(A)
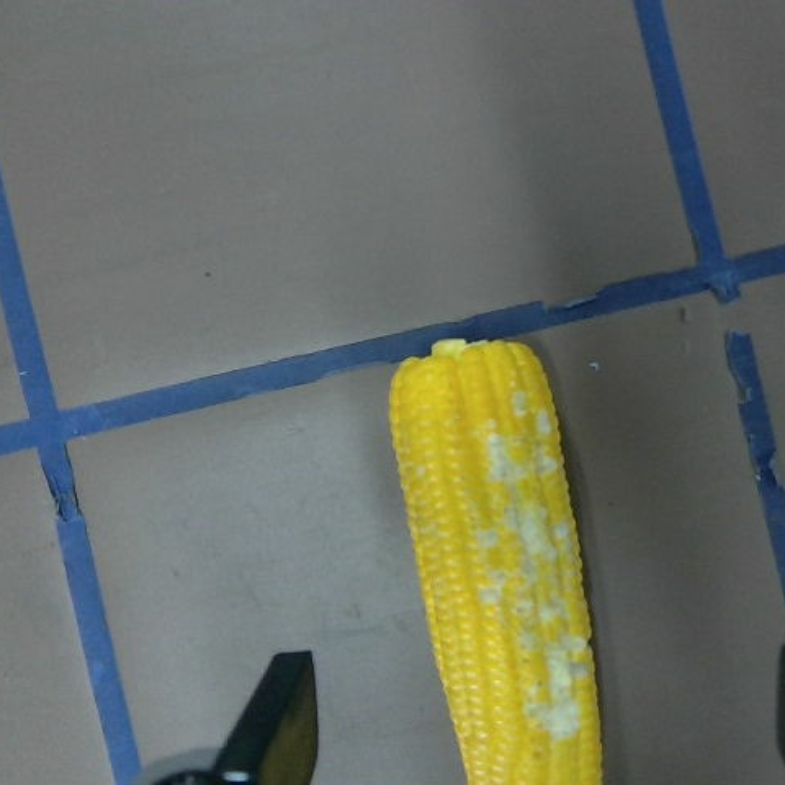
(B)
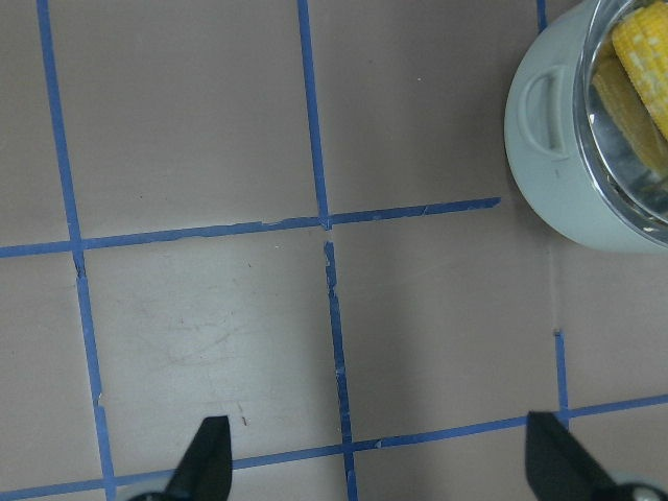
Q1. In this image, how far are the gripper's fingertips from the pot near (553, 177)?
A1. 328 mm from the fingertips.

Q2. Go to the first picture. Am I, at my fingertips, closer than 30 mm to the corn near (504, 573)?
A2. No

